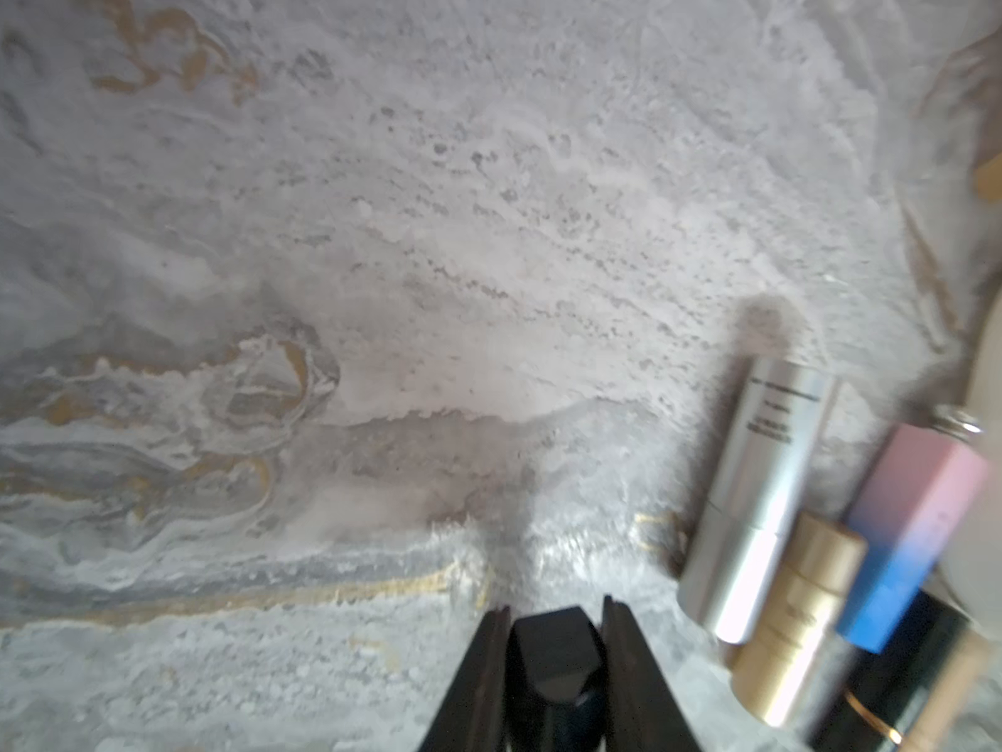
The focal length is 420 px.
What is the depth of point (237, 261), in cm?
8.7
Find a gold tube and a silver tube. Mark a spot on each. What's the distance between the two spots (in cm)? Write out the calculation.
Gold tube: pixel (824, 556), depth ≈ 12.8 cm
Silver tube: pixel (736, 549), depth ≈ 11.3 cm
Difference in the image plane ≈ 3.5 cm
Depth difference = 12.8 − 11.3 = 1.5 cm
Distance = √(difference in the image plane² + depth difference²) = √(3.5² + 1.5²) = 3.8 cm
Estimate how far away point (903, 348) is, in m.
0.139
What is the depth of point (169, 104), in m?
0.079
